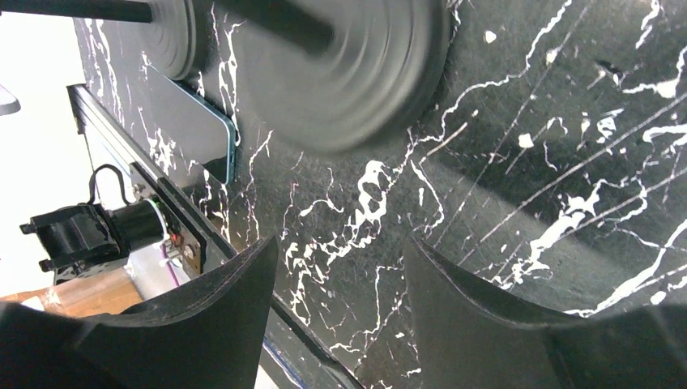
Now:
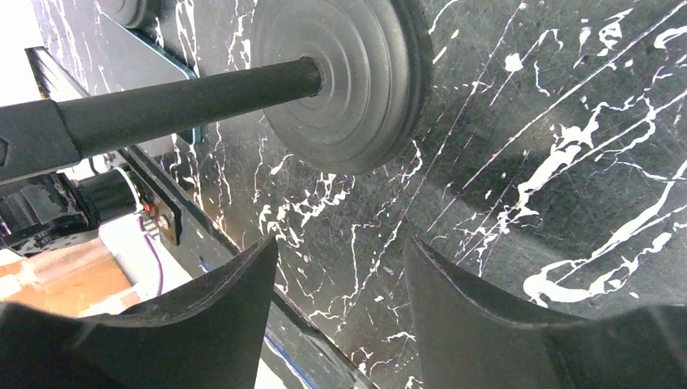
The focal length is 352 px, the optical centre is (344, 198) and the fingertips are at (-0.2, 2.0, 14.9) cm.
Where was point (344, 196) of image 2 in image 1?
[370, 240]
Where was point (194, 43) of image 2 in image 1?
[233, 96]
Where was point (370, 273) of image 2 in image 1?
[392, 311]
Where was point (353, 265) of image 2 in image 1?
[376, 303]
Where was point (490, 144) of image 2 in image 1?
[505, 206]
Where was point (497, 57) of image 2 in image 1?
[512, 135]
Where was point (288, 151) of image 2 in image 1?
[318, 196]
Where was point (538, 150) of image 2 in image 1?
[548, 214]
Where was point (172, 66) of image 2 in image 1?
[210, 114]
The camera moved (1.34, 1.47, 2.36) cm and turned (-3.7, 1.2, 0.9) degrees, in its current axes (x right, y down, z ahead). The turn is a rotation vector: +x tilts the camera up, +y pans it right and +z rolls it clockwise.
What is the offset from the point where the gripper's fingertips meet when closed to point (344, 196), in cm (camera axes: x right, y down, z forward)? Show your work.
Match in image 1: (370, 240)
Lens distortion: small
With the camera's turn undone = (370, 240) rotated by (3.7, -1.2, -0.9) degrees = (363, 217)
Disparity in y = 217 - 196 = 21 px
Pixels from centre = 217 - 198 = 19 px
Depth = (focal length · move down - pixels from centre · move ahead) / disparity = (352 · 1.47 - 19 · 2.36) / 21 = (517.44 - 44.84) / 21 = 472.6 / 21 = 22.5 cm
Right of the camera = (x - centre x) · depth / focal length = (344 - 344) · 22.5 / 352 = 0.0 cm
Down from the camera = (y - centre y) · depth / focal length = (196 - 198) · 22.5 / 352 = -0.1 cm
Offset = (right, down, depth) - fingertips = (0.0, -0.1, 22.5) - (-0.2, 2.0, 14.9) = (0.2, -2.1, 7.6) cm
Is that point where the fingertips would close? no
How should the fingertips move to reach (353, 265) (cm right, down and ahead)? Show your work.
Match in image 1: (376, 303)
Lens distortion: small
With the camera's turn undone = (376, 303) rotated by (3.7, -1.2, -0.9) degrees = (370, 278)
Disparity in x = 370 - 353 = 17 px
Pixels from centre = 370 - 344 = 26 px
Depth = (focal length · move right - pixels from centre · move ahead) / disparity = (352 · 1.34 - 26 · 2.36) / 17 = (471.68 - 61.36) / 17 = 410.32 / 17 = 24.1 cm
Right of the camera = (x - centre x) · depth / focal length = (353 - 344) · 24.1 / 352 = 0.6 cm
Down from the camera = (y - centre y) · depth / focal length = (265 - 198) · 24.1 / 352 = 4.6 cm
Offset = (right, down, depth) - fingertips = (0.6, 4.6, 24.1) - (-0.2, 2.0, 14.9) = (0.8, 2.6, 9.2) cm
Is that point where the fingertips would close? no
